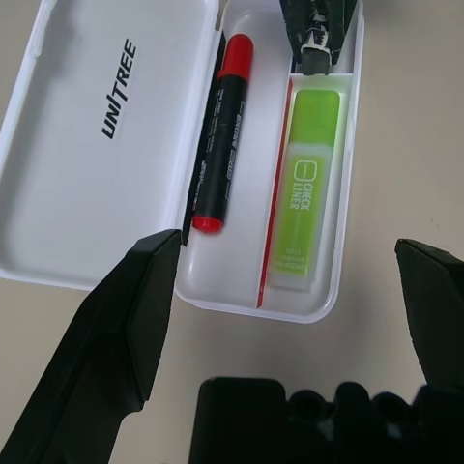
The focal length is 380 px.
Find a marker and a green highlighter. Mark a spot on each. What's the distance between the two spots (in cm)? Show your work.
Marker: pixel (234, 76), depth ≈ 22.4 cm
Green highlighter: pixel (306, 168), depth ≈ 20.4 cm
Offset in the image plane ≈ 7.1 cm
Depth offset = 22.4 − 20.4 = 2.0 cm
Total distance = √(offset in the image plane² + depth offset²) = √(7.1² + 2.0²) = 7.4 cm
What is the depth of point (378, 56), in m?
0.222
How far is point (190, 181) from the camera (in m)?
0.212
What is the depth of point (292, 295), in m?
0.198
